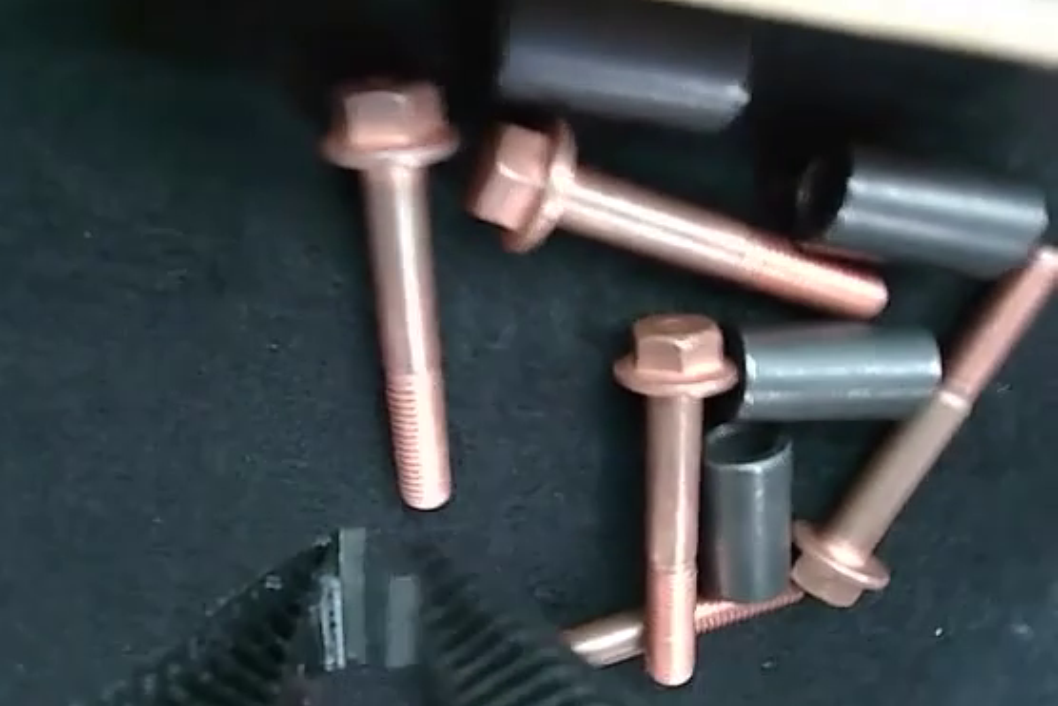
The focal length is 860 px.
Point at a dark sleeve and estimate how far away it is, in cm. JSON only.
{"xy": [748, 514], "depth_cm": 15.4}
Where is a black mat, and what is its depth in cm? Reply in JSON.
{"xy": [71, 375], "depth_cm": 14.4}
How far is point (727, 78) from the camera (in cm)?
11.6
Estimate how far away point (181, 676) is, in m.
0.098
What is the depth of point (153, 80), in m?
0.129
